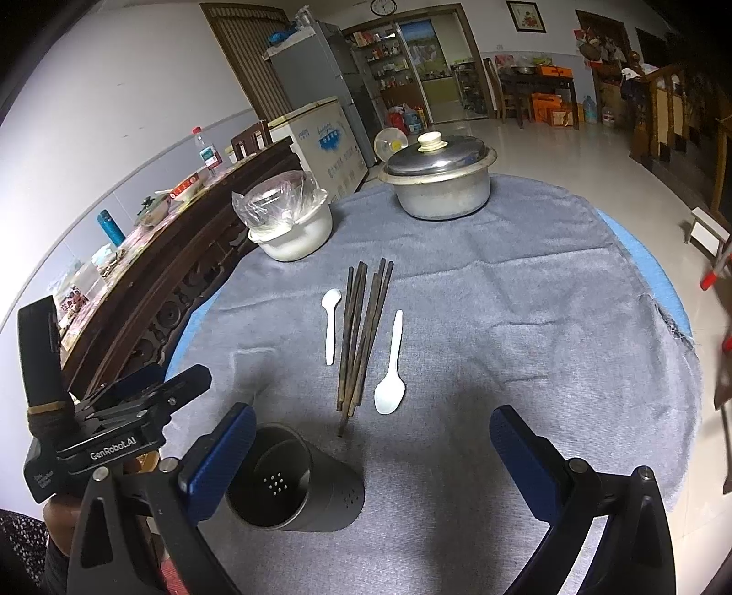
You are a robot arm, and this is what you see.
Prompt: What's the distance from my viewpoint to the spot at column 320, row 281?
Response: 46 cm.

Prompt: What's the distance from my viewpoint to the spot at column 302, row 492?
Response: 24 cm.

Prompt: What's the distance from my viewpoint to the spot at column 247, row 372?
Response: 38 cm.

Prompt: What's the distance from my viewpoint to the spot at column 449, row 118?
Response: 359 cm.

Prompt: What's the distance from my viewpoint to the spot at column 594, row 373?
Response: 21 cm.

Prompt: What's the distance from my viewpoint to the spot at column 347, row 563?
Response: 18 cm.

